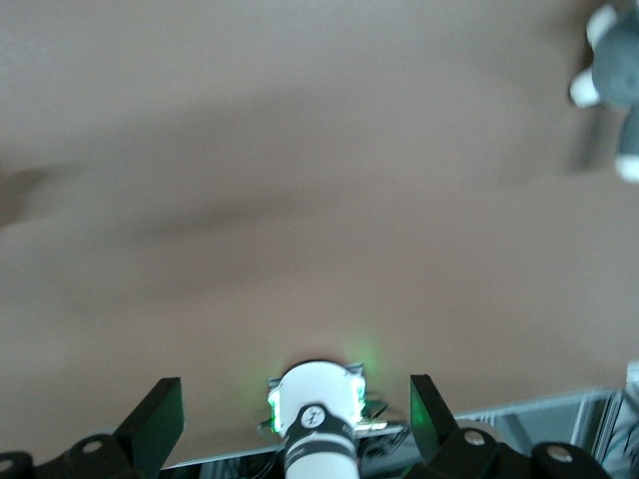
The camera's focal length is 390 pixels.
1. Point (102,383) is less than 0.4 m from camera, true? Answer yes or no.
No.
2. From the camera's point of view, which is nearer: point (40,353) or point (237,145)?
point (237,145)
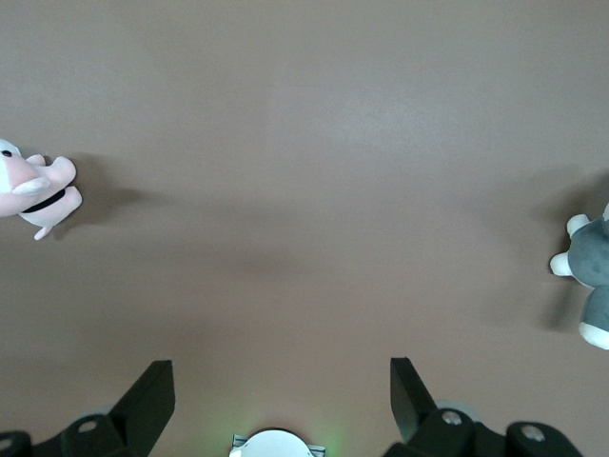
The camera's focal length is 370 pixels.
3. Point (388,74) is less than 1.5 m from camera, true? Answer yes or no.
Yes.
4. From the camera's point of view, which is nearer: point (386,312) or point (148,428)?
point (148,428)
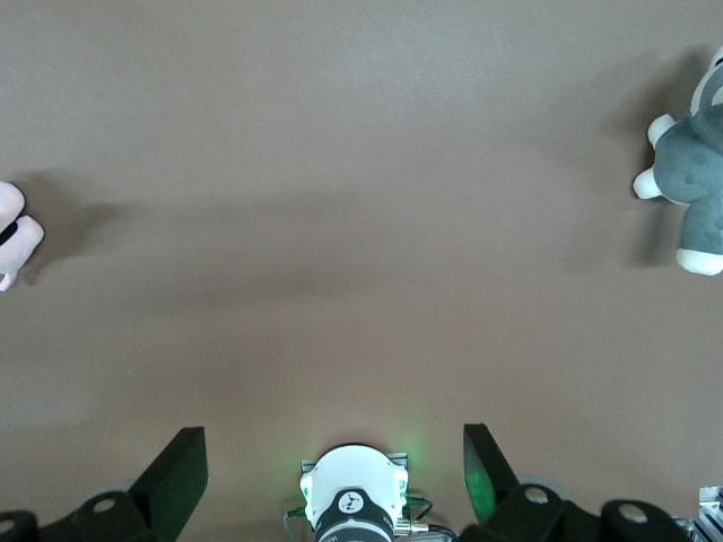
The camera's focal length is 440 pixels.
5. Point (1,383) is less than 1 m from camera, true? Answer yes or no.
Yes.
6. From the camera's point of view, which is nearer: point (367,289) or point (132,517)?
point (132,517)
